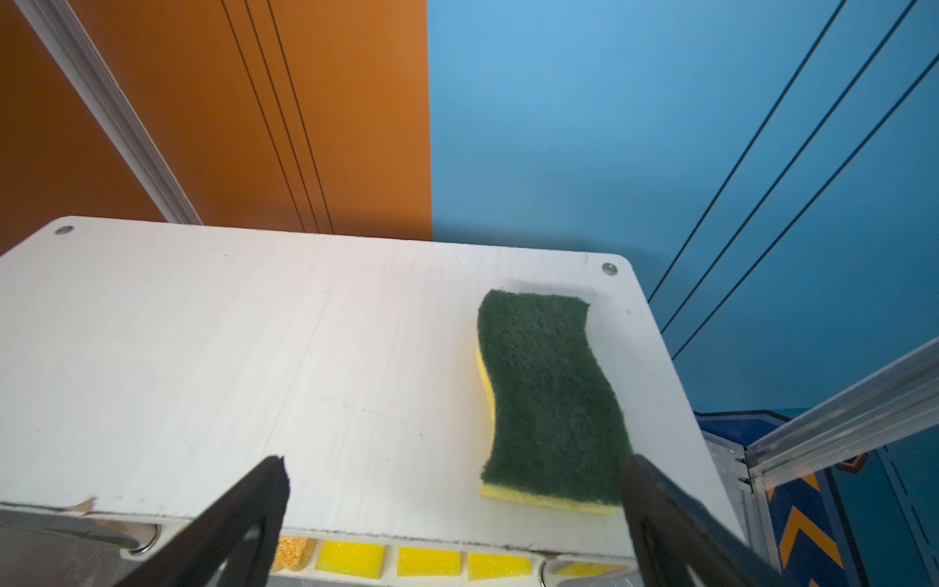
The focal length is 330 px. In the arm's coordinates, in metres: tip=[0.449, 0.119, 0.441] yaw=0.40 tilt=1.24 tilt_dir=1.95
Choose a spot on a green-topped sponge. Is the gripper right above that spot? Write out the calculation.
Green-topped sponge: pixel (551, 401)
Where the gripper would land: (448, 530)
Offset right in the image ≈ 0.052 m
Offset up in the image ≈ 0.046 m
Image right, in the arm's axes = (cos(yaw), sin(yaw)) = (cos(0.40), sin(0.40)) = (0.921, 0.389)
Image up, in the arm's axes = (-sin(yaw), cos(yaw)) = (-0.389, 0.921)
Move = offset right * image right + offset up * image up = 0.052 * (0.921, 0.389) + 0.046 * (-0.389, 0.921) = (0.030, 0.063) m
Goal = tip + move = (0.449, 0.119) + (0.030, 0.063) = (0.479, 0.182) m
Distance to move = sqrt(0.030^2 + 0.063^2) = 0.070 m
Lined up (within 0.02 m)? 0.070 >= 0.02, so no
